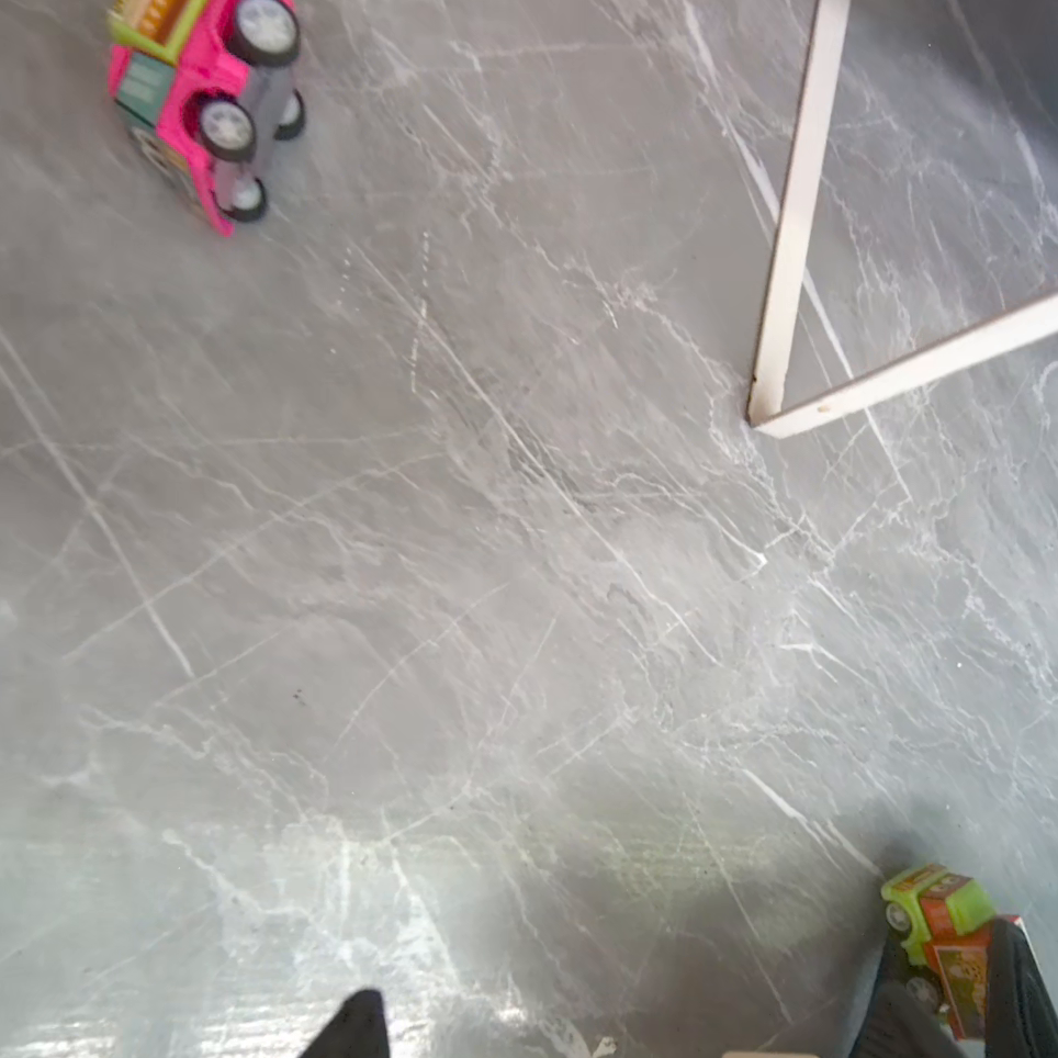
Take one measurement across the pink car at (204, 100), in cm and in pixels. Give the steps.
True size ≈ 4.0 cm
Endpoints: (113, 100), (302, 100)
Size in pixels = 302 − 113 = 189 px
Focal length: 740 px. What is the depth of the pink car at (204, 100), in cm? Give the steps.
Depth = focal length × true size / size in pixels = 740 × 4.0 / 189 = 15.7 cm
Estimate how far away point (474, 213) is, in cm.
20.5
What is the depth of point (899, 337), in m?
0.272
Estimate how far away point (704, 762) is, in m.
0.241
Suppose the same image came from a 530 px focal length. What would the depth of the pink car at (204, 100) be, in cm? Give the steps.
Depth = focal length × true size / size in pixels = 530 × 4.0 / 189 = 11.2 cm
